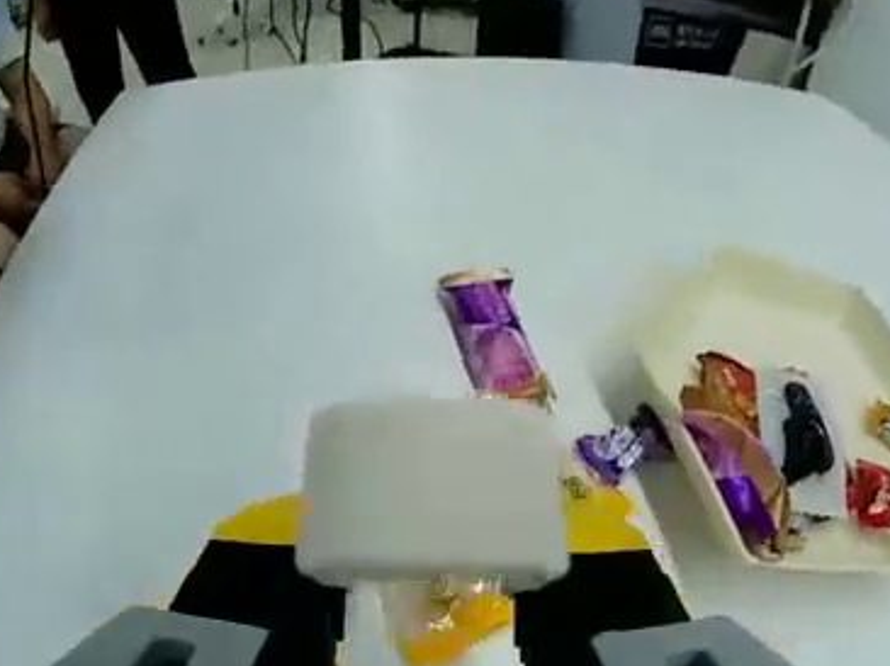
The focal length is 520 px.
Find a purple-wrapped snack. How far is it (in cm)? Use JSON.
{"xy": [497, 353], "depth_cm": 23.1}
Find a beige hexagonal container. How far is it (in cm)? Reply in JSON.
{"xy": [745, 305], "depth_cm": 27.1}
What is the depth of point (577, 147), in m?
0.433
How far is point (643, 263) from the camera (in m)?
0.309
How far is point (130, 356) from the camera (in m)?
0.233
